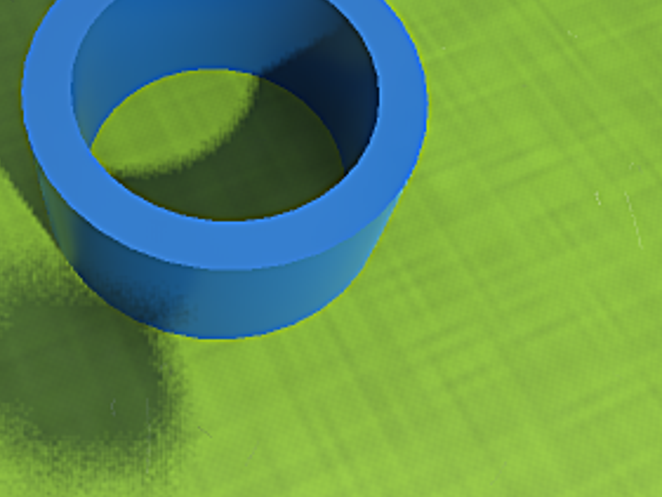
The camera is separated from the surface at (48, 276) by 9.6 inches.
The distance from the camera to the surface at (34, 338) is 9.3 inches.
The estimated distance from the surface at (465, 184) to the surface at (8, 17) is 5.9 inches.
The direct distance between the surface at (184, 246) and the surface at (48, 276) works out to 2.4 inches.
From the lens, the surface at (184, 246) is about 7.9 inches away.
The camera is separated from the surface at (8, 17) by 10.8 inches.
The estimated distance from the surface at (394, 380) to the surface at (606, 154) is 3.9 inches.
Relative to the camera, the surface at (465, 184) sits at a depth of 10.9 inches.
